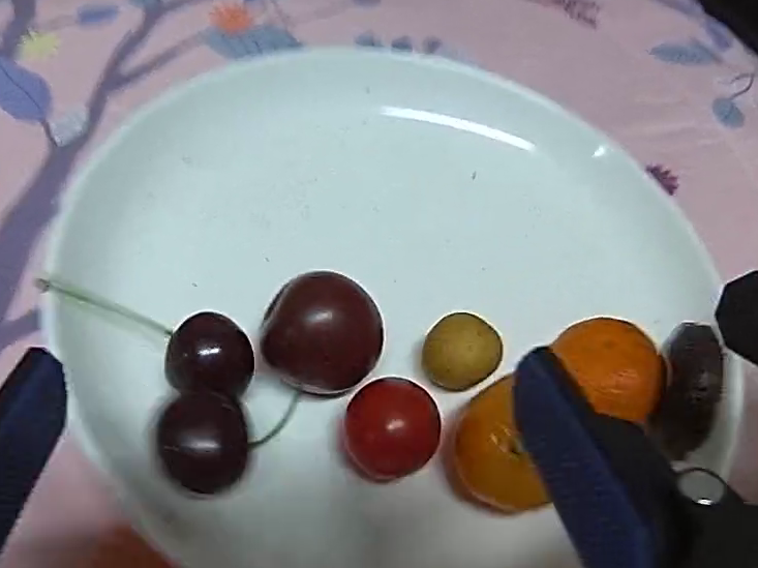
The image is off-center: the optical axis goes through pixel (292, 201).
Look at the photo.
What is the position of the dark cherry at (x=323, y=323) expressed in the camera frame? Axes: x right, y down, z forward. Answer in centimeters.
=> (1.0, 3.8, 18.1)
